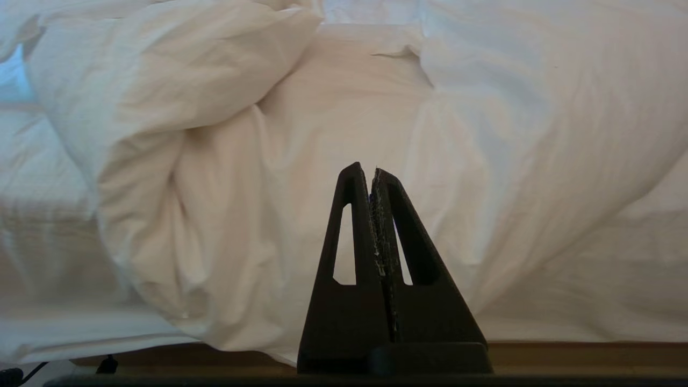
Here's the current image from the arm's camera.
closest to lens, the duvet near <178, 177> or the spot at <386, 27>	the duvet near <178, 177>
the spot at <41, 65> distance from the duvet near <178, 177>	16.6 cm
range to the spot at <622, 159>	30.2 cm
